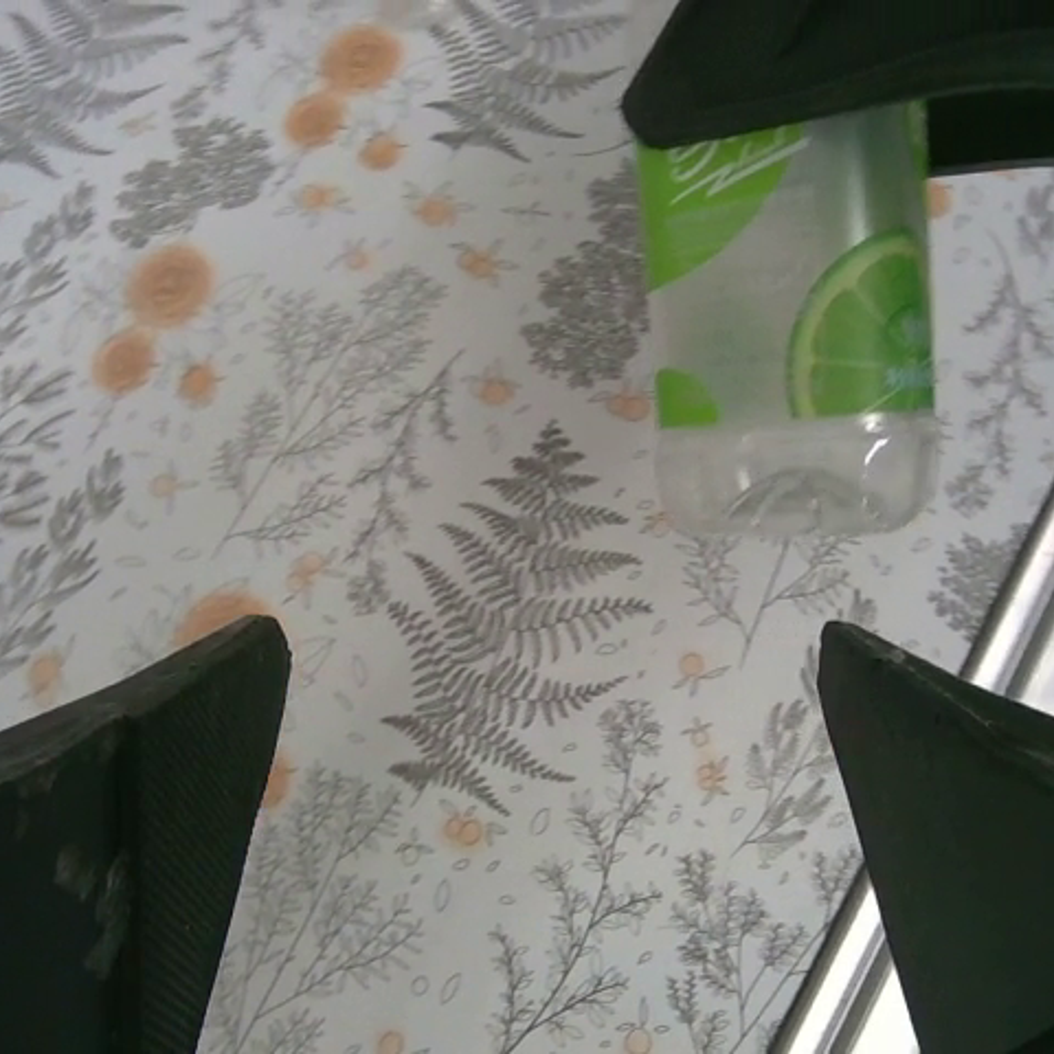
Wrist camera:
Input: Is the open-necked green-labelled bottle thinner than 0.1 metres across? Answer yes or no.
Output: yes
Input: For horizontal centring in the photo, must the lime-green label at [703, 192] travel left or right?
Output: left
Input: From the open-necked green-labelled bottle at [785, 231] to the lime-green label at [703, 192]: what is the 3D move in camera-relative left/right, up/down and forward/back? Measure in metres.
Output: left: 0.014 metres / up: 0.011 metres / forward: 0.008 metres
